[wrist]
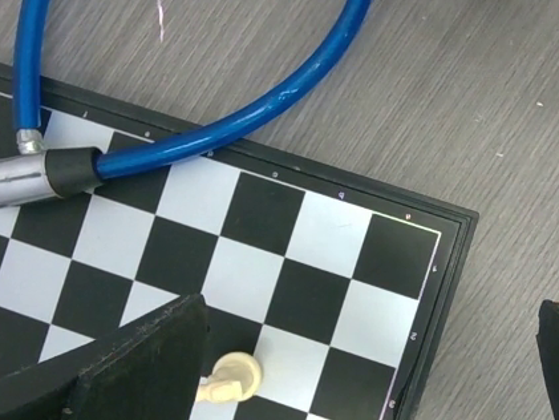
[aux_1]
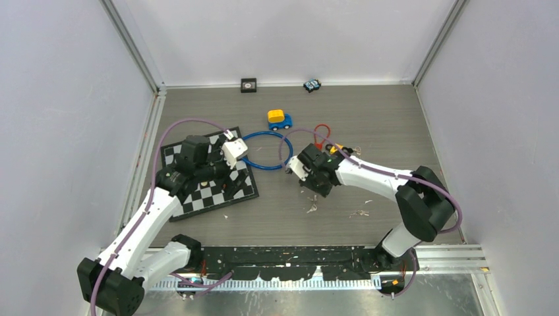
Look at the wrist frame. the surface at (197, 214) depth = 0.31m
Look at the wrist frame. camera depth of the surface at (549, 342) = 0.13m
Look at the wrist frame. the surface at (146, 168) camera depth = 0.30m
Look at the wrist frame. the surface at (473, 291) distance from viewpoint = 0.29m
